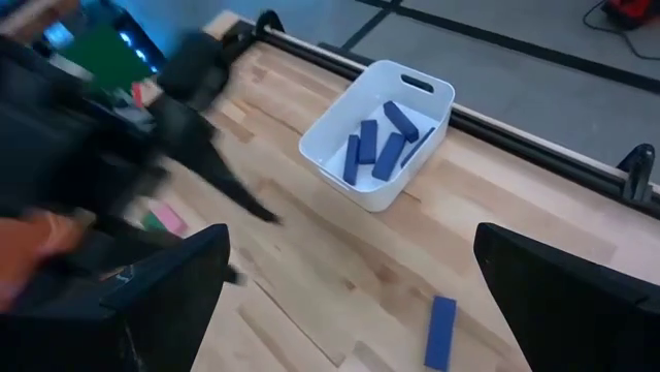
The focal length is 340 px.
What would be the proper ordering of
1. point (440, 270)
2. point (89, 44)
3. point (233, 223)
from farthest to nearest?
point (89, 44) > point (233, 223) > point (440, 270)

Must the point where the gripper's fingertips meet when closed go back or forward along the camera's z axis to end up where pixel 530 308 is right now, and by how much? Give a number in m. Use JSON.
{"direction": "back", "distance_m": 0.026}

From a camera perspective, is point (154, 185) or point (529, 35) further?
point (529, 35)

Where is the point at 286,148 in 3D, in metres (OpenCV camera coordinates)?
(-0.071, -0.060, 0.574)

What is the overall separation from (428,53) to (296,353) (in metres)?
1.705

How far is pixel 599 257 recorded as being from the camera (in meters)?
0.371

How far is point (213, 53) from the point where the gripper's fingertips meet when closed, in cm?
14.2

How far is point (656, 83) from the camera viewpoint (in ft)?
4.389

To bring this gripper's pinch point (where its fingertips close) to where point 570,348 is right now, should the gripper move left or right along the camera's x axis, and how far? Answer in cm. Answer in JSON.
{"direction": "right", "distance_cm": 4.2}

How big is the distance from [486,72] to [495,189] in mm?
1375

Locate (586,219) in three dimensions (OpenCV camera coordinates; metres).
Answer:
(0.306, 0.043, 0.394)

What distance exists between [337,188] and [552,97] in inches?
54.86

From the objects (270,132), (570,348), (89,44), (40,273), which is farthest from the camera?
(89,44)

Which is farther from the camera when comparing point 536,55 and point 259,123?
point 536,55

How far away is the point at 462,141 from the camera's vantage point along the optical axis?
0.490 m

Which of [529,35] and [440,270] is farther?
[529,35]

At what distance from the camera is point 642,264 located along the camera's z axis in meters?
0.358

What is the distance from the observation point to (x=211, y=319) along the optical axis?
18.14 inches

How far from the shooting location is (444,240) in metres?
0.428

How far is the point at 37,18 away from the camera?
122.0cm

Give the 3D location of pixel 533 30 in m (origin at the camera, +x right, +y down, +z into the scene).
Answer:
(1.013, -0.752, 1.634)

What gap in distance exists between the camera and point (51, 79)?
0.136 m

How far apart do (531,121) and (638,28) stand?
0.672 meters

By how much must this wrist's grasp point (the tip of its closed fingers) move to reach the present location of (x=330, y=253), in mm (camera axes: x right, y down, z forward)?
(-7, 77, 352)

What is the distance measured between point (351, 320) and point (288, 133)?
0.326m

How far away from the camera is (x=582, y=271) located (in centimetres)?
7.2

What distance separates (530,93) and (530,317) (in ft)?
5.521
